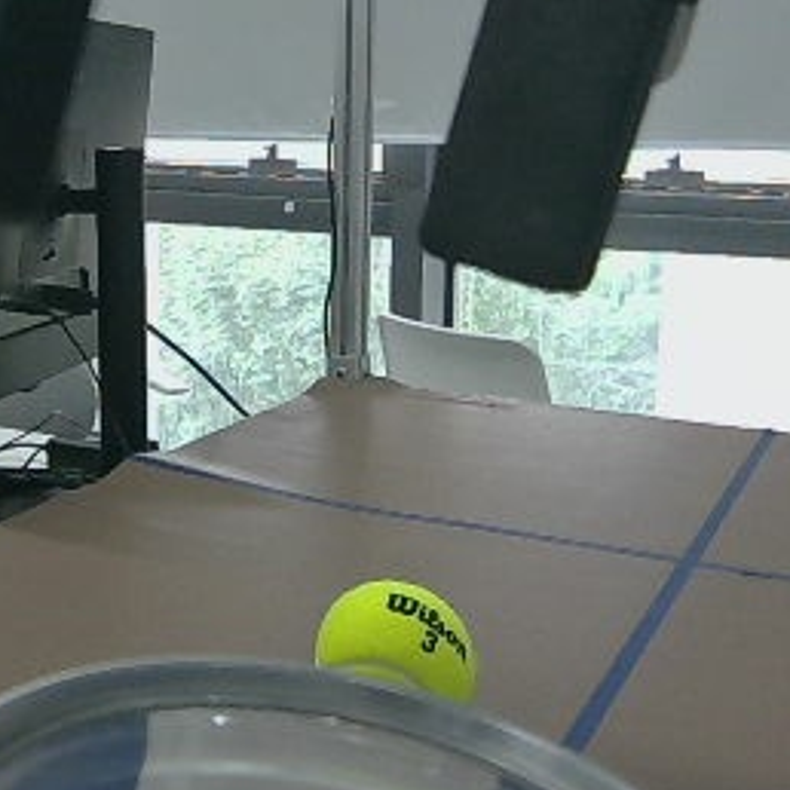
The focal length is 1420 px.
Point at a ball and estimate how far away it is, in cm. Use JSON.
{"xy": [387, 629], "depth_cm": 59.4}
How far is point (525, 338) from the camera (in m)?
2.831
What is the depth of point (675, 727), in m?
0.633
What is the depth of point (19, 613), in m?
0.751
